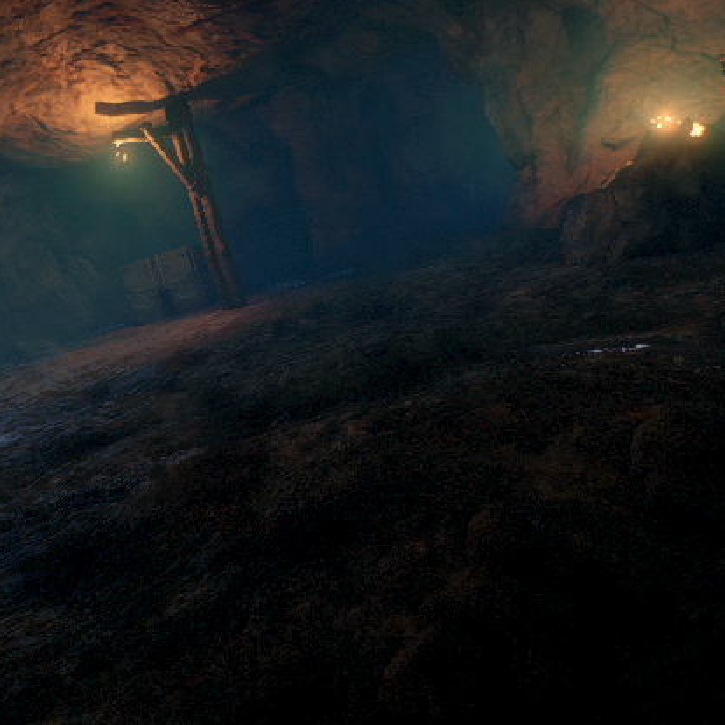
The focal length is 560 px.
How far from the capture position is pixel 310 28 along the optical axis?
10.3 meters

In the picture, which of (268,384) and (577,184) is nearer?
(268,384)

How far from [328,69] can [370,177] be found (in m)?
3.61

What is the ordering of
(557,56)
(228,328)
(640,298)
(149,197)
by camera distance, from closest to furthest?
(640,298) → (228,328) → (557,56) → (149,197)

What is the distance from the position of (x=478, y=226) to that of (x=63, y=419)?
1279 cm

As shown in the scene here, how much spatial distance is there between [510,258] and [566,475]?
22.7 ft

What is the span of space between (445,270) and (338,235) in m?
6.62

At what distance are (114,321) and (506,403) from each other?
1659 centimetres

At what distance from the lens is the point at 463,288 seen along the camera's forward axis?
7344 millimetres

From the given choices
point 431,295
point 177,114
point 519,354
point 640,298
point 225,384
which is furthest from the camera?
point 177,114

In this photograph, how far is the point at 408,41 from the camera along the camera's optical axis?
40.0 feet

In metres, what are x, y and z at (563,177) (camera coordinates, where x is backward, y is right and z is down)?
(-10.69, 3.78, -3.56)

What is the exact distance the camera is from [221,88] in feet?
39.4

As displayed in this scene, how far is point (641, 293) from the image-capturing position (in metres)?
4.74

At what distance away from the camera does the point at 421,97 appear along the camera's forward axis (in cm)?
1631

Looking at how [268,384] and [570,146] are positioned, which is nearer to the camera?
[268,384]

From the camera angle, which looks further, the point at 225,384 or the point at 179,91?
the point at 179,91

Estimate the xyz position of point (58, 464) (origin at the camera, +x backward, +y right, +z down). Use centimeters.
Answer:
(-427, -236, 78)

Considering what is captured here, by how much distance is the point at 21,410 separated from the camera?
678cm

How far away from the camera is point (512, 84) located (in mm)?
10561

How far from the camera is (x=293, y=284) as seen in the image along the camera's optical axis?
14.2 metres

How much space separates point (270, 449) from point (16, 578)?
131cm

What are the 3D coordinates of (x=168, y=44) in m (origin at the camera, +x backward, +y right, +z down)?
(-8.92, -3.33, -5.47)
